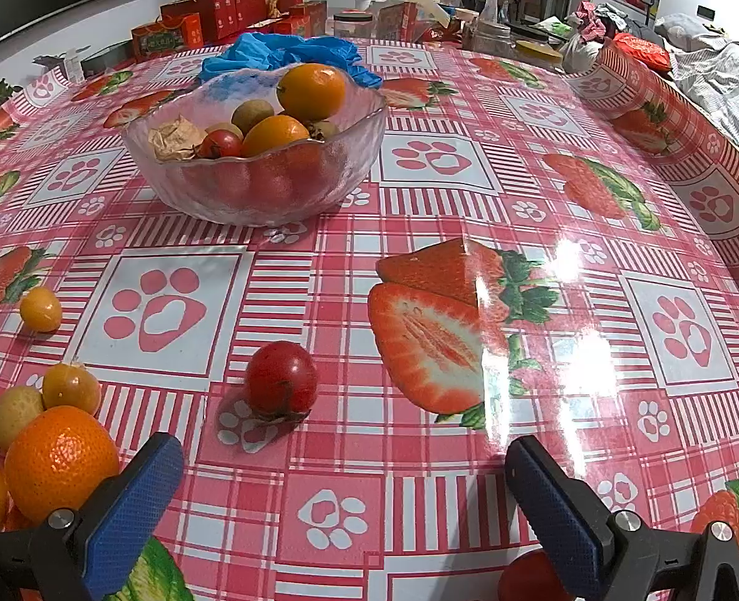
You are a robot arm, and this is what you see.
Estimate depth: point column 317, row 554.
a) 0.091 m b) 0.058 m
a)
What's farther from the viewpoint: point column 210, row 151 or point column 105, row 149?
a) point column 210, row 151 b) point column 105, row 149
b)
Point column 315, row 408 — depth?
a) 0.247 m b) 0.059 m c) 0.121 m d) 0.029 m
c)
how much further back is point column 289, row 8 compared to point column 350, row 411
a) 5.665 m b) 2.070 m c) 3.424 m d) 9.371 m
b)
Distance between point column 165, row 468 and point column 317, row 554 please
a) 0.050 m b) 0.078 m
a)
